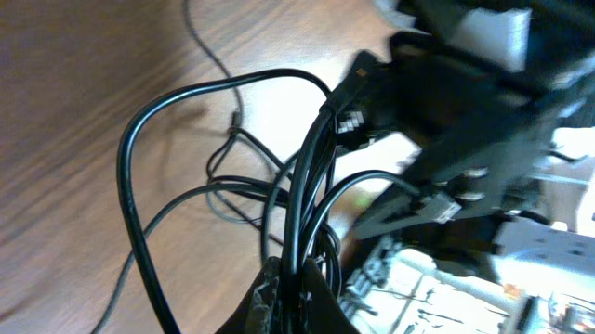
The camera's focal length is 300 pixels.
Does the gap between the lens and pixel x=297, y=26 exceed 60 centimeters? No.
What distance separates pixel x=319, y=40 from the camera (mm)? About 342 millimeters.
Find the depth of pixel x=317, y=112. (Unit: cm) About 35.8 centimeters.
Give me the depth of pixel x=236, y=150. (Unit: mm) About 303 millimeters.
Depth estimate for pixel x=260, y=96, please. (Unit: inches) About 12.2 inches.
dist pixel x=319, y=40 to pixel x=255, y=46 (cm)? About 8.4 centimeters.
